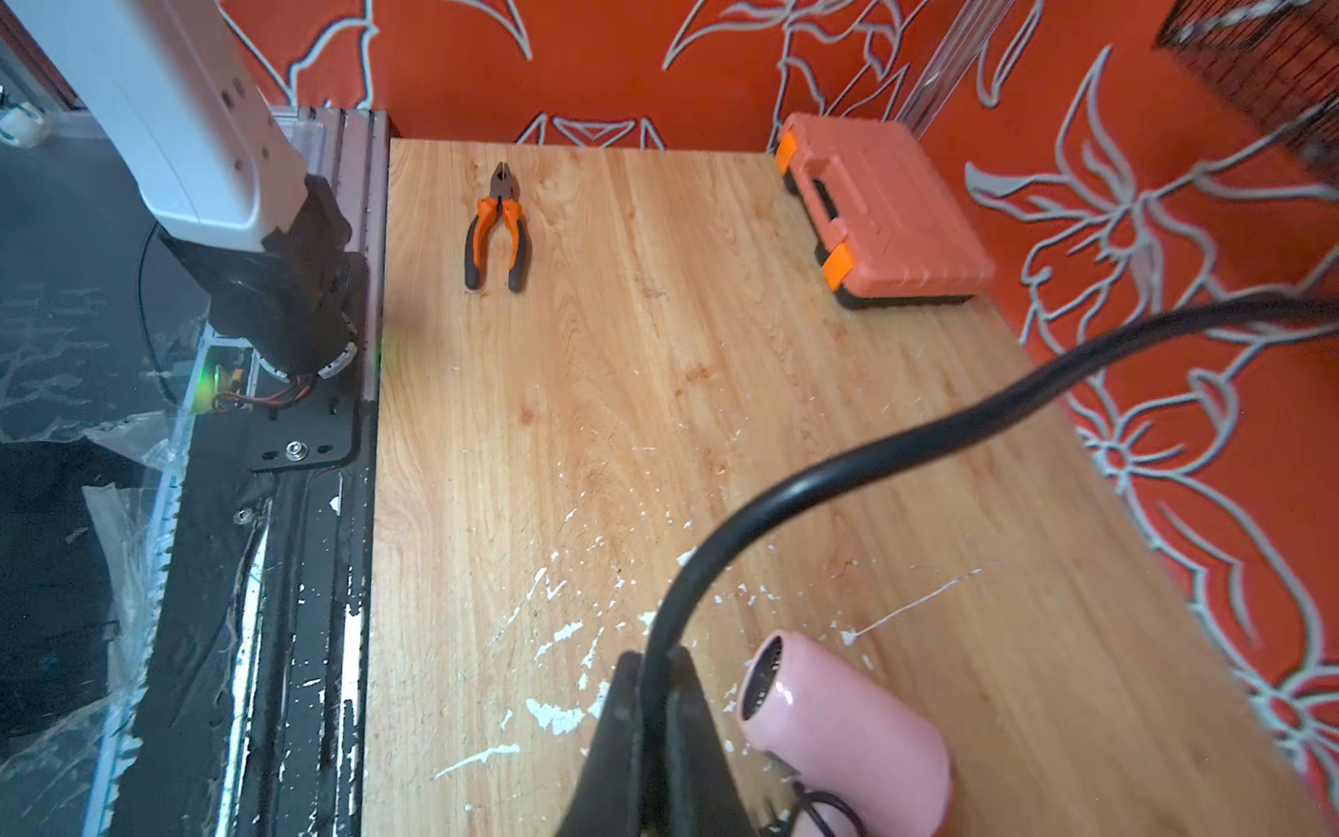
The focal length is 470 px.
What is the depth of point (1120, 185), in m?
0.496
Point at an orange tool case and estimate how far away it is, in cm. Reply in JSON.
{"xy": [899, 248], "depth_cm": 52.3}
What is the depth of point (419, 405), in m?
0.393
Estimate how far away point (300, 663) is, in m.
0.300
